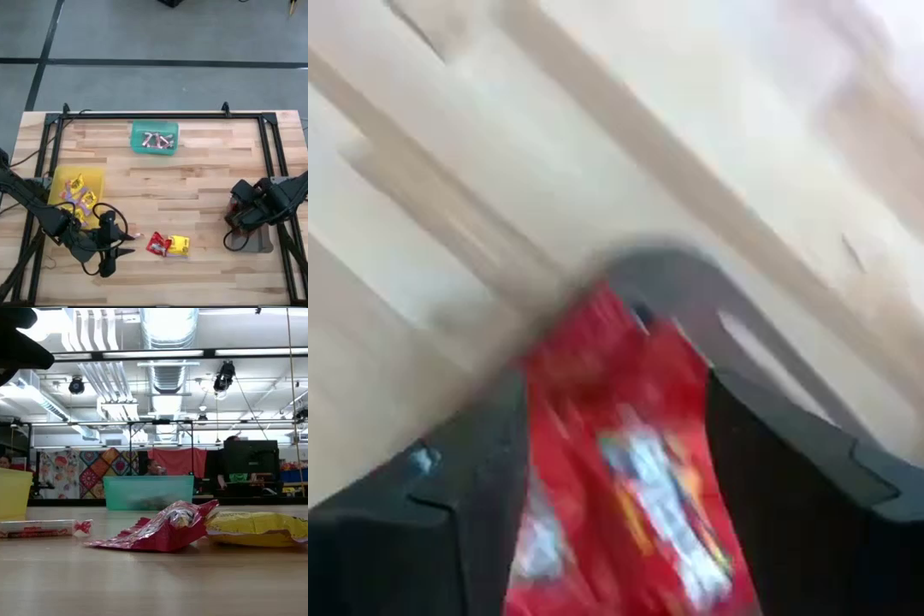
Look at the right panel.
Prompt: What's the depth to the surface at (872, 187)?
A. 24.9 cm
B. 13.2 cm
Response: A

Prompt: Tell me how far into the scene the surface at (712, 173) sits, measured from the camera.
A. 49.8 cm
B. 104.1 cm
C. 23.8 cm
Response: C

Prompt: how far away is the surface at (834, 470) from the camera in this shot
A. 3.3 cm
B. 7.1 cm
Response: B

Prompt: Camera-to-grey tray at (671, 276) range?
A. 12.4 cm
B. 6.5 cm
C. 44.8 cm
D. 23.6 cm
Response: D

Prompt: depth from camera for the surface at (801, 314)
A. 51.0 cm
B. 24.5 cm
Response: B

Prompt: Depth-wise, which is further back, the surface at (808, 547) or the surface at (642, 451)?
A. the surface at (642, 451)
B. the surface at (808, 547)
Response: A

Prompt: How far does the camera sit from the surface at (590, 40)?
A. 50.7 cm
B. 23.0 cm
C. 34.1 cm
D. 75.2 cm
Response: B

